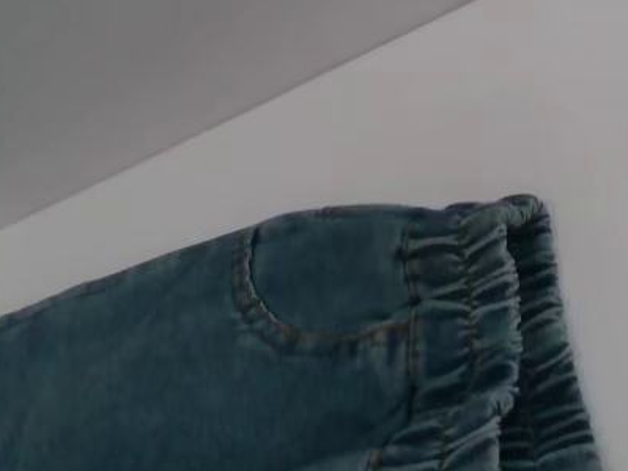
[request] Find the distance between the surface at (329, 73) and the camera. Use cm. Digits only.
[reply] 53.0
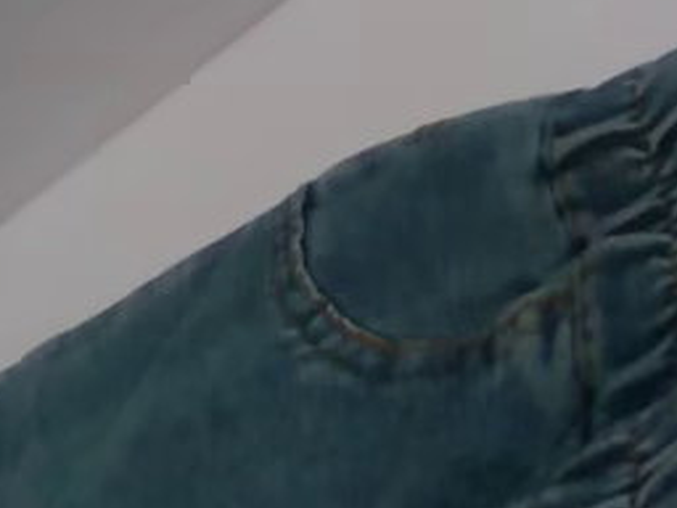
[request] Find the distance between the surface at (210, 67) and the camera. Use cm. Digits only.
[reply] 55.1
